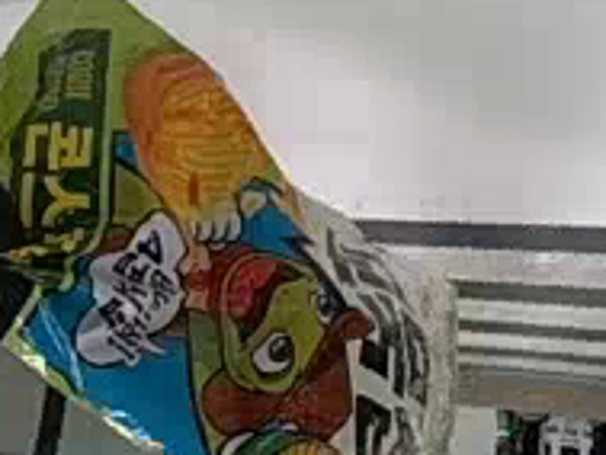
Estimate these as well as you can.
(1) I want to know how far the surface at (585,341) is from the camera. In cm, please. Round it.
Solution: 469 centimetres
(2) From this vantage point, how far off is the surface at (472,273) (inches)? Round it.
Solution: 137 inches
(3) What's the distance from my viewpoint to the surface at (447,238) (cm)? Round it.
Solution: 300 centimetres
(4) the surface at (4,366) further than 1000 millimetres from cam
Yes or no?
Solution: yes
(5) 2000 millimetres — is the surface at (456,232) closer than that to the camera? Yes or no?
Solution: no
